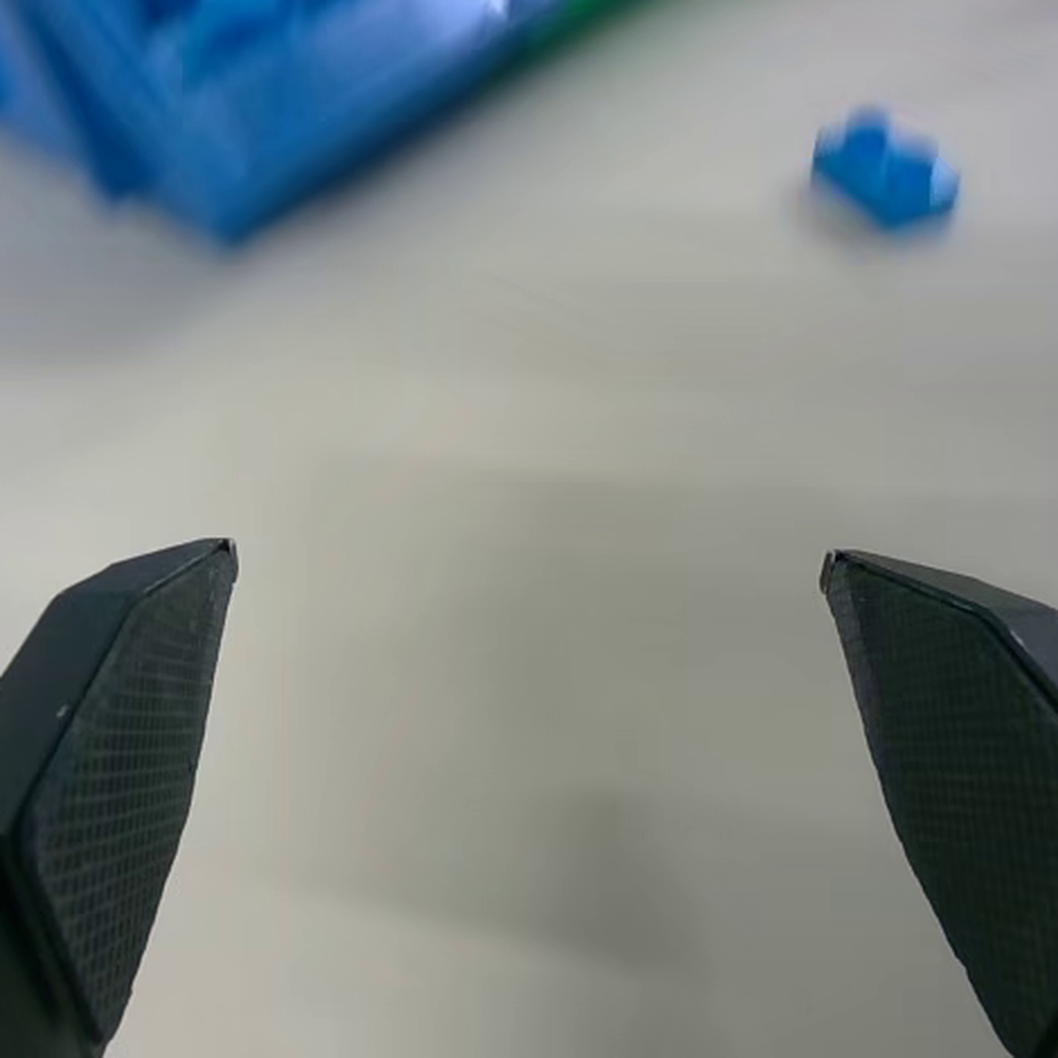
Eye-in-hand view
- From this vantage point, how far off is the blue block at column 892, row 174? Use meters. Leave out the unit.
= 0.189
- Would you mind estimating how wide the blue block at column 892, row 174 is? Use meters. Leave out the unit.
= 0.019
